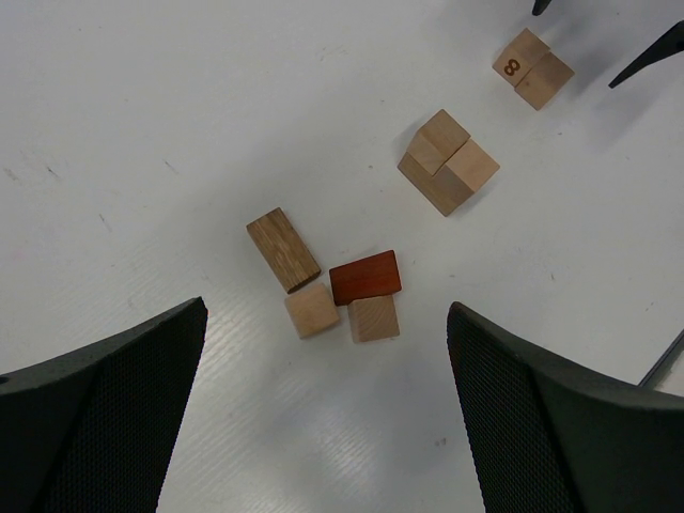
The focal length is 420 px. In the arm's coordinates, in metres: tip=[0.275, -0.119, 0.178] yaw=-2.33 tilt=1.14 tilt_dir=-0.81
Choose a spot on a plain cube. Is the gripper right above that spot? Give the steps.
Plain cube: pixel (312, 310)
Going straight down, the gripper lands at: (310, 337)
Offset right in the image ≈ 0.001 m
Offset up in the image ≈ 0.018 m
Image right, in the arm's axes = (cos(yaw), sin(yaw)) = (cos(-2.33), sin(-2.33)) = (-0.688, -0.725)
Image up, in the arm's axes = (-sin(yaw), cos(yaw)) = (0.725, -0.688)
Move = offset right * image right + offset up * image up = 0.001 * (-0.688, -0.725) + 0.018 * (0.725, -0.688) = (0.012, -0.013) m
Target = tip + move = (0.275, -0.119) + (0.012, -0.013) = (0.287, -0.132) m
Distance to move = sqrt(0.012^2 + (-0.013)^2) = 0.018 m
Lined up (within 0.02 m)? 0.018 < 0.02, so yes
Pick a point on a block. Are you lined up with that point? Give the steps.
Block: pixel (289, 257)
Going straight down, the gripper lands at: (310, 337)
Offset right in the image ≈ -0.017 m
Offset up in the image ≈ 0.058 m
Image right, in the arm's axes = (cos(yaw), sin(yaw)) = (cos(-2.33), sin(-2.33)) = (-0.688, -0.725)
Image up, in the arm's axes = (-sin(yaw), cos(yaw)) = (0.725, -0.688)
Move = offset right * image right + offset up * image up = -0.017 * (-0.688, -0.725) + 0.058 * (0.725, -0.688) = (0.054, -0.028) m
Target = tip + move = (0.275, -0.119) + (0.054, -0.028) = (0.329, -0.147) m
Distance to move = sqrt(0.054^2 + (-0.028)^2) = 0.061 m
Lined up (within 0.02 m)? 0.061 >= 0.02, so no
